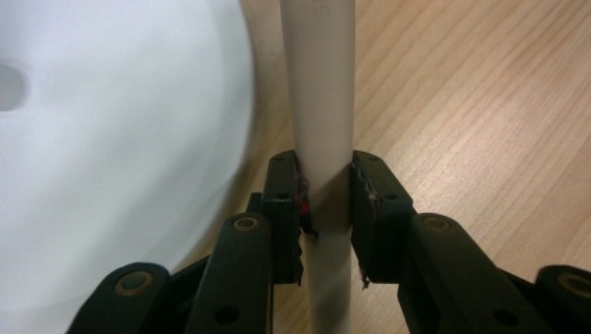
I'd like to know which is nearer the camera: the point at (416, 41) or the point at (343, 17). the point at (343, 17)
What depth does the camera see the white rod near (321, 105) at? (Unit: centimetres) 8 centimeters
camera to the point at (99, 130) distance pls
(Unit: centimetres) 13 centimeters
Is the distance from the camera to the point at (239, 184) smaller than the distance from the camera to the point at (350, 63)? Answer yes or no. no
